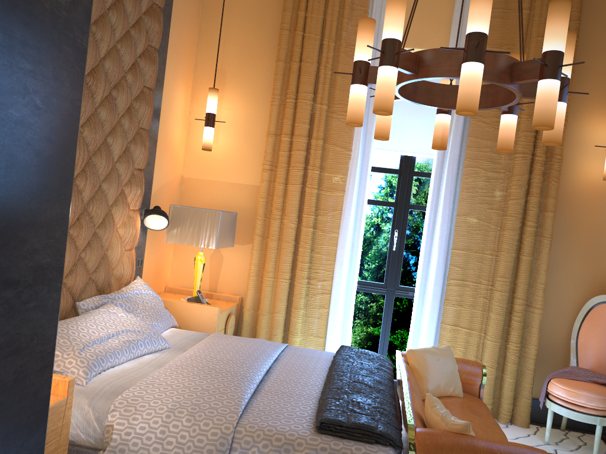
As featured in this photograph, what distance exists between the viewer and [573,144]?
14.1 ft

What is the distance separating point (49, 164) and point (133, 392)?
1.76 meters

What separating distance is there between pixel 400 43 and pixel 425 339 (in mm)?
2719

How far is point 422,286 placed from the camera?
4407 mm

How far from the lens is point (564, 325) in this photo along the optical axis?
4336 mm

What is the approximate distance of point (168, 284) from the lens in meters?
4.80

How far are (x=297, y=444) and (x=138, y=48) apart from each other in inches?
108

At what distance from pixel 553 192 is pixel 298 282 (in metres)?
2.16

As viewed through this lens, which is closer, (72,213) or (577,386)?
(72,213)

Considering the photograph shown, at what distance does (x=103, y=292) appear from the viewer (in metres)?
3.50

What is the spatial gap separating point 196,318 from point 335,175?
1.63 meters

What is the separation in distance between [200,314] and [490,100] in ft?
8.39

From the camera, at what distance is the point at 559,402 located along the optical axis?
12.5ft

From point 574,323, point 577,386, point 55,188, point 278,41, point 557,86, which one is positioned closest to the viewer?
point 55,188

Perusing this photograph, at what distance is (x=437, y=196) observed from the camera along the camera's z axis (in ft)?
14.4

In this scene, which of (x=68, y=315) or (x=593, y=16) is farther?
(x=593, y=16)

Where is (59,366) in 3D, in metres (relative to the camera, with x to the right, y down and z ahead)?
(-1.17, 0.62, 2.52)

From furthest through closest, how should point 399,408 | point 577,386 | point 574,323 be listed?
point 574,323
point 577,386
point 399,408

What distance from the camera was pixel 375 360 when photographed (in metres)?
3.36

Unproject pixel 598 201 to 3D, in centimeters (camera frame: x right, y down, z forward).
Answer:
(241, -30, 428)

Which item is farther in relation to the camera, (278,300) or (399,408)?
(278,300)

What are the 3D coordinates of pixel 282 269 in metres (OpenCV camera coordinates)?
(-0.17, 0.27, 4.43)

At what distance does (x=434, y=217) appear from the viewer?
4384 millimetres
